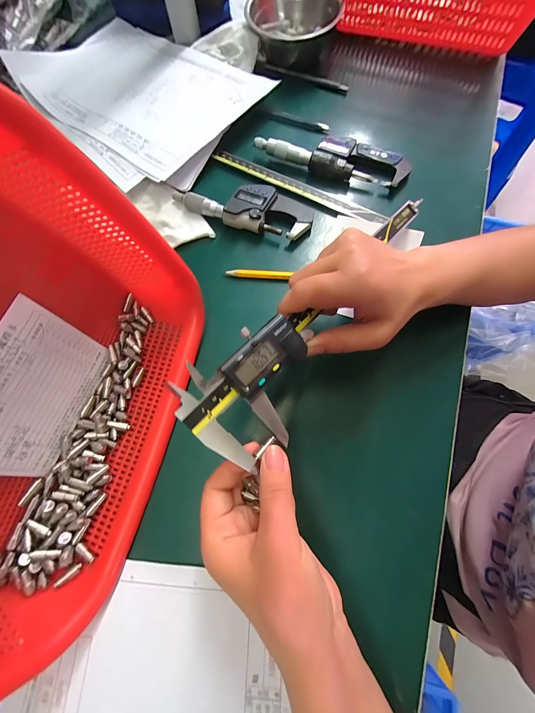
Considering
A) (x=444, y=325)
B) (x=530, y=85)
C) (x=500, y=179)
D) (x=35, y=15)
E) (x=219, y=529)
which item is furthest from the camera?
(x=500, y=179)

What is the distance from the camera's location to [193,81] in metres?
0.366

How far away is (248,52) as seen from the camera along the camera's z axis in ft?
1.199

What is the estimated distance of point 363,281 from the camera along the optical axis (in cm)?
17.1

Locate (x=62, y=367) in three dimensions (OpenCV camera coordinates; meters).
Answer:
(-0.159, 0.008, 0.211)

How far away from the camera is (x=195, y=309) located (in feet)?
0.830

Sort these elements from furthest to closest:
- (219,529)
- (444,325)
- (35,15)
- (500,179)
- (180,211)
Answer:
(500,179) > (35,15) > (180,211) > (444,325) > (219,529)

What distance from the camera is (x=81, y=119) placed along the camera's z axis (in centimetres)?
35.8

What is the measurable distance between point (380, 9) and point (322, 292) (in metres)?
0.485

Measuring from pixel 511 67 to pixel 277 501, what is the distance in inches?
49.27

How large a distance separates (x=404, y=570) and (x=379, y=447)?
9.1 centimetres

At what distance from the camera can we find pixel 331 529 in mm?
223

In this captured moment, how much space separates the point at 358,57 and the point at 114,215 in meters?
0.465

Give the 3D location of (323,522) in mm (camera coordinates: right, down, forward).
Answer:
(47, 138, 227)

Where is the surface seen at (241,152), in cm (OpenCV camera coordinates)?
(-3.2, -25.8, 34.4)

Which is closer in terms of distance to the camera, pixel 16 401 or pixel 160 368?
pixel 16 401

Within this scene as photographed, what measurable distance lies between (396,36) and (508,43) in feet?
0.469

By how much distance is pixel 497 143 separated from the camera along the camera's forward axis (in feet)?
3.557

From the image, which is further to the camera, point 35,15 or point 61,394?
point 35,15

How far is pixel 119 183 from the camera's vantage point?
1.046 ft

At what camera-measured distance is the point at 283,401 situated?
0.900 ft

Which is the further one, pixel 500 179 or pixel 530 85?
pixel 500 179

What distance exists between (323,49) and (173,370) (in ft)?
1.648
